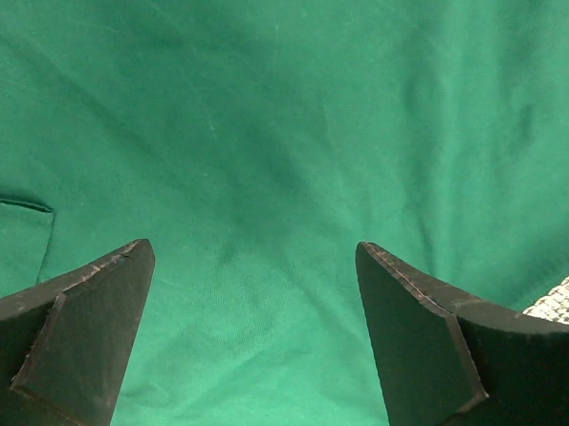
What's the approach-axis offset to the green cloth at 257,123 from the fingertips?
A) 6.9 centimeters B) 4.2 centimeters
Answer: A
